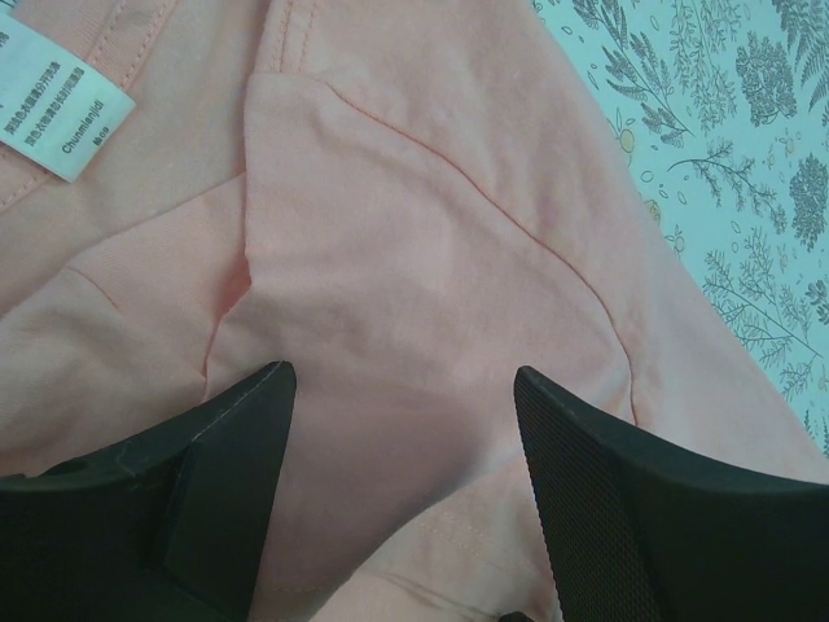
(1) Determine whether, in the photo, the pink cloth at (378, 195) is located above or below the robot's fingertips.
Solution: above
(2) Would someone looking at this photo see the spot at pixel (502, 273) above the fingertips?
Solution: yes
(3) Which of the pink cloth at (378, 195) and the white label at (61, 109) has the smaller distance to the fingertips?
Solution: pink cloth
